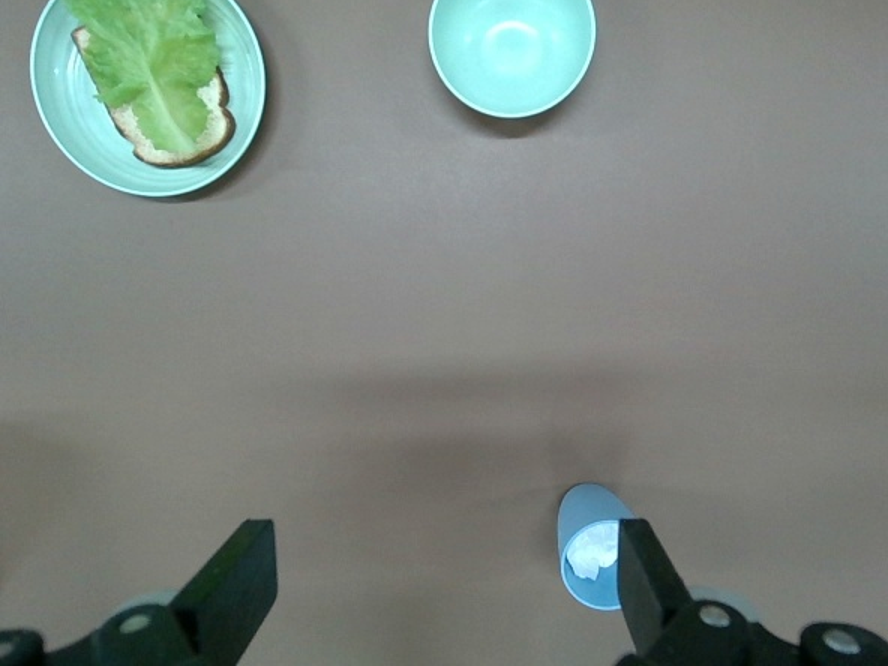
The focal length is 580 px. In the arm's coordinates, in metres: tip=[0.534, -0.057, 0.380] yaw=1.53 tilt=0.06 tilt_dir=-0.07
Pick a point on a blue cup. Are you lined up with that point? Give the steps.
Blue cup: at (588, 507)
Going straight down, the gripper lands at: (474, 318)
Gap right in the image: about 0.099 m
Gap up in the image: about -0.162 m
Image right, in the arm's axes = (cos(yaw), sin(yaw)) = (cos(1.53), sin(1.53)) = (0.041, 0.999)
Image up, in the arm's axes = (-sin(yaw), cos(yaw)) = (-0.999, 0.041)
Move = gap right * image right + gap up * image up = 0.099 * (0.041, 0.999) + (-0.162) * (-0.999, 0.041) = (0.166, 0.092) m
Goal = tip + move = (0.534, -0.057) + (0.166, 0.092) = (0.700, 0.035) m
Length of the move = sqrt(0.166^2 + 0.092^2) = 0.190 m
Lined up (within 0.02 m)? 0.190 >= 0.02, so no
